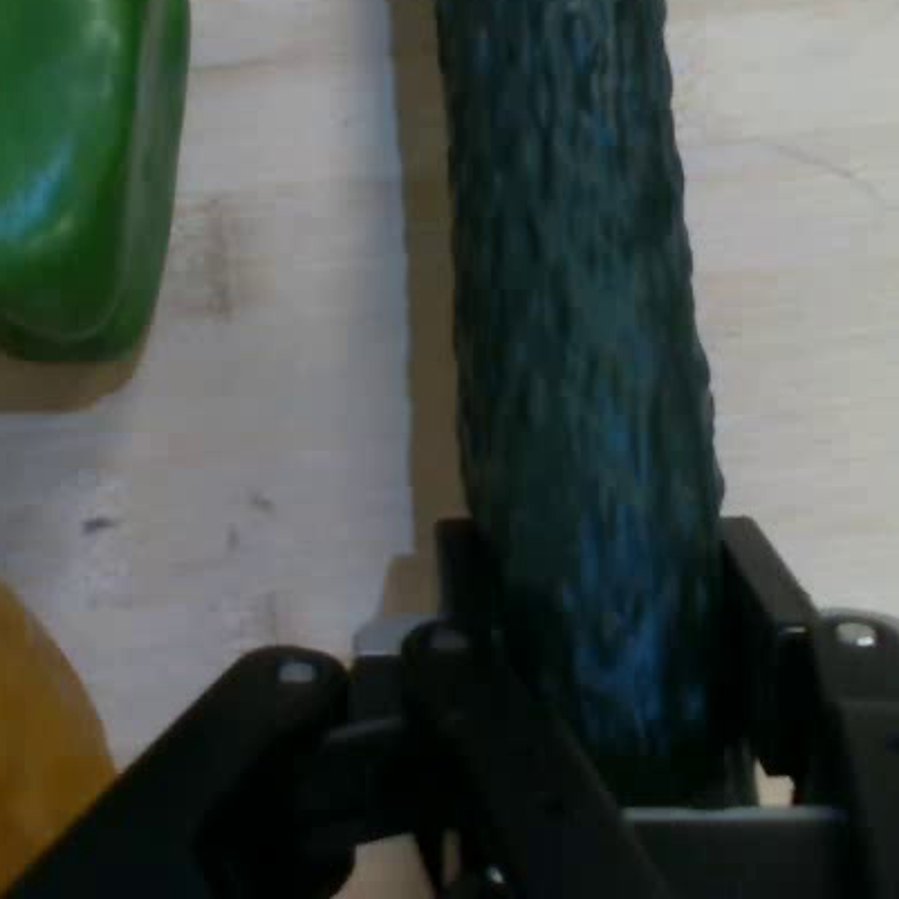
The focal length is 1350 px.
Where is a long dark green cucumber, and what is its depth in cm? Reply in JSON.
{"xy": [584, 411], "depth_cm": 15.8}
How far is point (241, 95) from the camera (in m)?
0.248
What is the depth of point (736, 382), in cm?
23.8
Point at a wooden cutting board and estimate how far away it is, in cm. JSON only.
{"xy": [216, 505], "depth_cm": 23.5}
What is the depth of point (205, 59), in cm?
25.0
